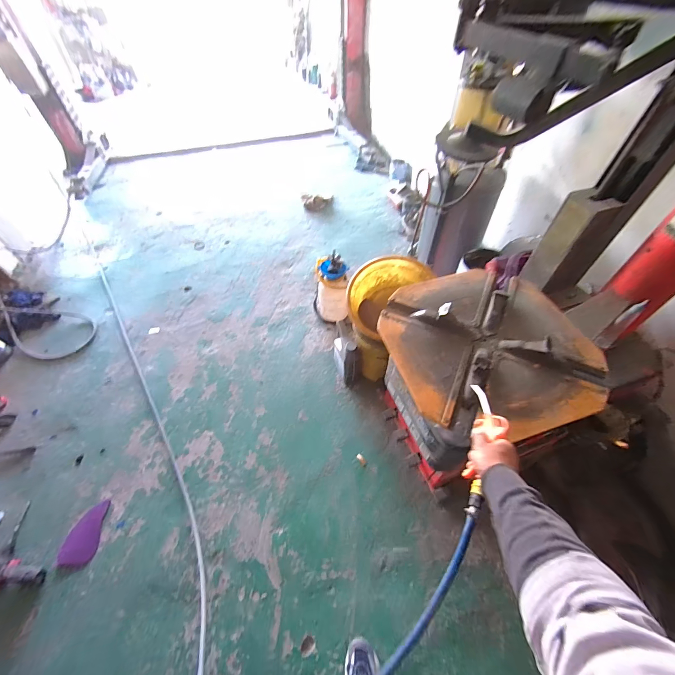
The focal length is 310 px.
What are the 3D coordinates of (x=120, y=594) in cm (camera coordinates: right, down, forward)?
(-77.6, 92.1, 112.0)

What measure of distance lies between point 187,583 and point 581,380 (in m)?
1.434

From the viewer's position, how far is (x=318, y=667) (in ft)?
3.249

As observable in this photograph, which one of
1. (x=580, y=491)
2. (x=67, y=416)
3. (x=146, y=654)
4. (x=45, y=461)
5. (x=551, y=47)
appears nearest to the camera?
(x=551, y=47)

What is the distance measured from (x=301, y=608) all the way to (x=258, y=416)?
2.470 ft

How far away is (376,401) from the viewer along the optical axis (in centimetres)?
149.2

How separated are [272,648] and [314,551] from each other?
292 mm

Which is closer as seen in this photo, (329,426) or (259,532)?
(259,532)

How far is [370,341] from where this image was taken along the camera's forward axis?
1460 millimetres

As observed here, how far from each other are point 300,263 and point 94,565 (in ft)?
6.247

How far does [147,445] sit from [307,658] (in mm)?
1043

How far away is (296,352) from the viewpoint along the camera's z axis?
175.1cm

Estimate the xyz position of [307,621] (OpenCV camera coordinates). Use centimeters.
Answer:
(-10.3, 96.3, 106.2)

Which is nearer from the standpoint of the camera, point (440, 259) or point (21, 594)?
point (21, 594)

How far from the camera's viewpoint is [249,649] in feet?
3.369

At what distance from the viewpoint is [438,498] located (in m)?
1.242

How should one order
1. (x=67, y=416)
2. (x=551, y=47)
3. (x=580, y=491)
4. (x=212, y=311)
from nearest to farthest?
(x=551, y=47) < (x=580, y=491) < (x=67, y=416) < (x=212, y=311)

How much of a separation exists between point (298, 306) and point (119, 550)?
4.607 ft

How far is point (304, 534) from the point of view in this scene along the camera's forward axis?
1210mm

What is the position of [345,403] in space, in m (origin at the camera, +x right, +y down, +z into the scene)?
(0.038, 0.319, 1.514)

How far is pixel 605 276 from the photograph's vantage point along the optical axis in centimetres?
137.1

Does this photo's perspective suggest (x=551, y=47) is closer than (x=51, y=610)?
Yes

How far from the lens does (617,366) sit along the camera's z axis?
3.424 ft
